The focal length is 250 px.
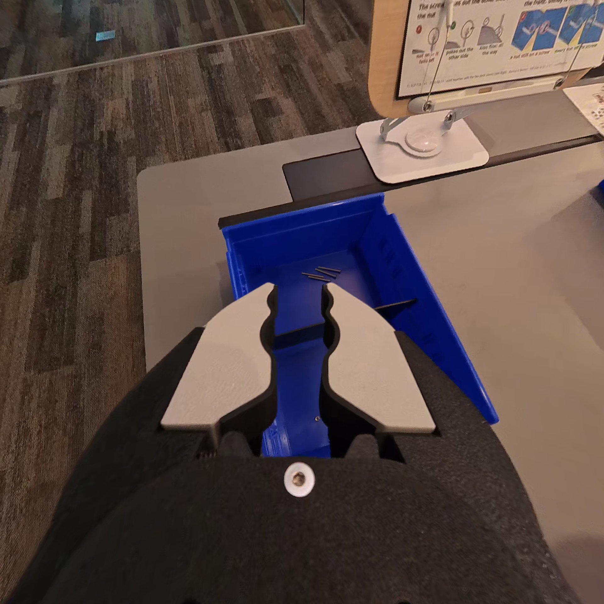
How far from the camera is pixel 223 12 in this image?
2189 millimetres

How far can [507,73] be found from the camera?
333 millimetres

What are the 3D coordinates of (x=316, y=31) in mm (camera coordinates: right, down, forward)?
(115, -2168, 2030)

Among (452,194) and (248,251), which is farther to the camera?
(452,194)

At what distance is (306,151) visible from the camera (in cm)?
50.1

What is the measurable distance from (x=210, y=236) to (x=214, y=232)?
11 mm

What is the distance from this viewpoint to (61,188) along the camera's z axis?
145.3cm

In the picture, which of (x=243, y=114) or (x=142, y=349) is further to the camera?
(x=243, y=114)

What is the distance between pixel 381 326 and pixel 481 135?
24.91 inches

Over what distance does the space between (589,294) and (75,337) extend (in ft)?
5.306

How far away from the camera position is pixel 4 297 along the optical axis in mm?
1195

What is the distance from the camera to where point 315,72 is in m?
1.819

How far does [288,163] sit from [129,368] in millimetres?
1050

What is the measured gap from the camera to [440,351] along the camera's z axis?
0.279 meters

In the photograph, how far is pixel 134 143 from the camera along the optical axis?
1583 mm

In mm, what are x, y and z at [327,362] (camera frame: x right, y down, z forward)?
(8, 19, 81)

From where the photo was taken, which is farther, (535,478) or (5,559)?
(5,559)
